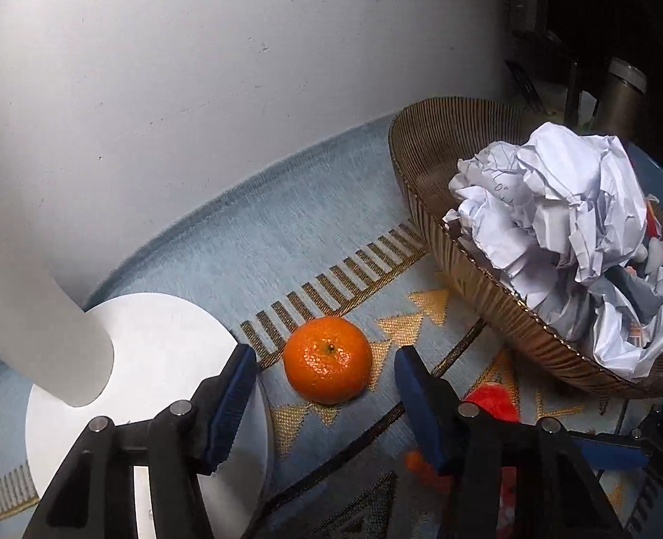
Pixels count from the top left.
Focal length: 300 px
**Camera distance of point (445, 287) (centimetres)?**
Approx. 17.4 cm

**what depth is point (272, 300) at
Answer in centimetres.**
Approx. 16.7 cm

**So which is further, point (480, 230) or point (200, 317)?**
Point (200, 317)

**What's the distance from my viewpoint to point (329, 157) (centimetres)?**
Approx. 22.7 cm

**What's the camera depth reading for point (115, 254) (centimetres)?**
Approx. 15.6 cm

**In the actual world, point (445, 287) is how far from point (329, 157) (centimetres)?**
Approx. 13.5 cm

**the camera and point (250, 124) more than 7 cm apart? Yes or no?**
Yes

